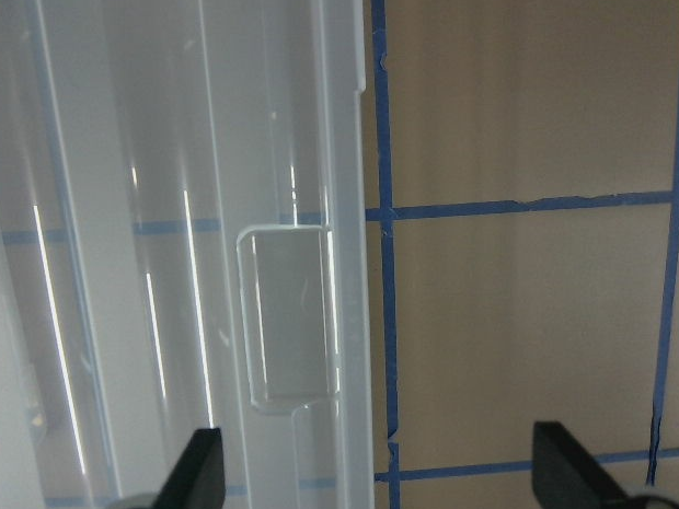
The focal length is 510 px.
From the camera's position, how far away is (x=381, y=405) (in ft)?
1.456

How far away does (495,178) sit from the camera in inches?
15.91

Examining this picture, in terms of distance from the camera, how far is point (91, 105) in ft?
1.232

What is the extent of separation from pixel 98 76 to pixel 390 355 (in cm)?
31.5

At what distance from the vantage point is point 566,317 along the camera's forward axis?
0.434 meters

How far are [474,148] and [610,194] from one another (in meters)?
0.119

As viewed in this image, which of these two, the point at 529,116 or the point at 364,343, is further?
the point at 529,116

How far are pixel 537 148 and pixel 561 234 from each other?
0.074m

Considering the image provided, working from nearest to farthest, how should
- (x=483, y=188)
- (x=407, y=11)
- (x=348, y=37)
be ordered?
(x=348, y=37)
(x=407, y=11)
(x=483, y=188)

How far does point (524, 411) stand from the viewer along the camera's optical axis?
1.484ft

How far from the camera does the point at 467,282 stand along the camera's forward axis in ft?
1.386

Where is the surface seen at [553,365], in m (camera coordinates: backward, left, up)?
(-0.444, -0.186, -0.096)

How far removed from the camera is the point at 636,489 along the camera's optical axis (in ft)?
1.563

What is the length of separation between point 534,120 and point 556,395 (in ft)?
0.783

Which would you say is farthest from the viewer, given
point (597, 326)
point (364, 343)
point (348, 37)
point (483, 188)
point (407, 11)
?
point (597, 326)

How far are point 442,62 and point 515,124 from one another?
74 mm

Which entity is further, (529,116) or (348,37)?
(529,116)

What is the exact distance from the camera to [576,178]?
0.408 m

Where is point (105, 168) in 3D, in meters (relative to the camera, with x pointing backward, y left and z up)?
(-0.386, 0.178, 0.066)

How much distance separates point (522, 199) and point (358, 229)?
0.249m

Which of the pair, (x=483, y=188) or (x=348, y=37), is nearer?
(x=348, y=37)

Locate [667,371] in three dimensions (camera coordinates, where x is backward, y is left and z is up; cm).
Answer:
(-45.1, -29.1, -10.4)

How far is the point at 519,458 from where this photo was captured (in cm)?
46.3
